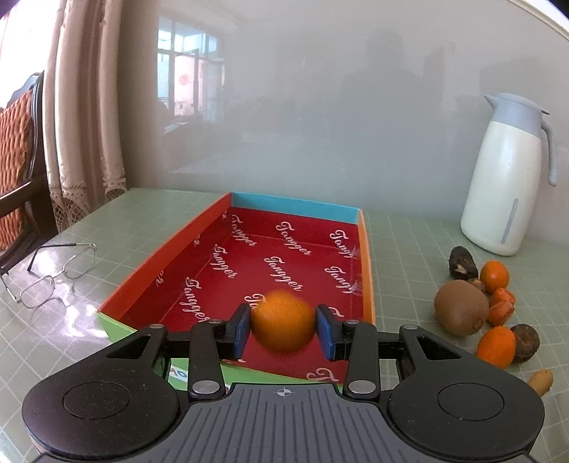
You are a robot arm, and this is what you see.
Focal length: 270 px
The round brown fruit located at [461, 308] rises 0.04 m from the table.
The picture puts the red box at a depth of 0.34 m.
